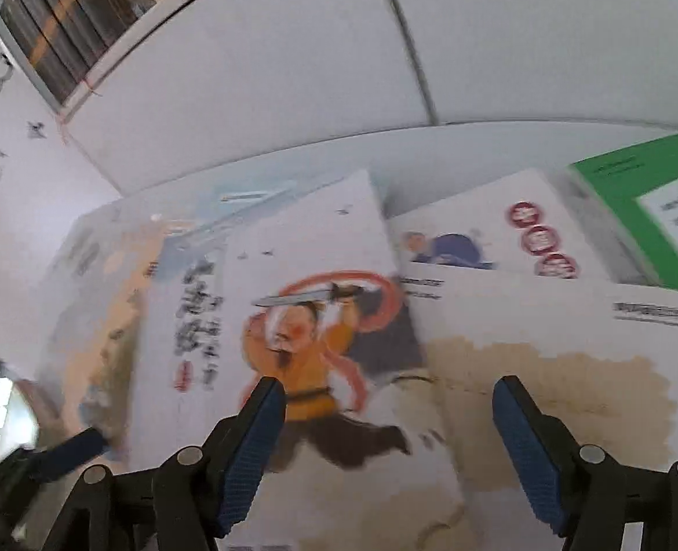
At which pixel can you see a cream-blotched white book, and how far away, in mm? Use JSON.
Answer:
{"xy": [554, 361], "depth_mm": 112}

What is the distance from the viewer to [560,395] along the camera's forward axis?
10.3cm

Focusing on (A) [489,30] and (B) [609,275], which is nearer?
(B) [609,275]

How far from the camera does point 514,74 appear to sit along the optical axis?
0.20 m

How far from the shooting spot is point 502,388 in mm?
100

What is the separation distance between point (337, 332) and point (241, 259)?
3.69 inches

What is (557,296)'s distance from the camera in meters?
0.13

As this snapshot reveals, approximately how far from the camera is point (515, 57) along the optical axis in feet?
0.61

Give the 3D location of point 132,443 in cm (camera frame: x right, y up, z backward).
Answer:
(-12.5, -9.6, -16.8)

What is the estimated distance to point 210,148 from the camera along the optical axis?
359 millimetres

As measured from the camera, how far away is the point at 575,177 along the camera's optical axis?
0.523 feet

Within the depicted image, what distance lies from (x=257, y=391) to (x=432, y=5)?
0.777 ft

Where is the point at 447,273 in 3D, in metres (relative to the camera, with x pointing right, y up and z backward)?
(0.049, 0.001, -0.159)

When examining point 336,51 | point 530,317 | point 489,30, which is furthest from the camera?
point 336,51

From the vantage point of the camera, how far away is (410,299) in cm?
15.8

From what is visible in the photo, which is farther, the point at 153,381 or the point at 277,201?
the point at 277,201

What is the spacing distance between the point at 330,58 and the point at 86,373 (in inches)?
12.61

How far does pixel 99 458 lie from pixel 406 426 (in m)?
0.21
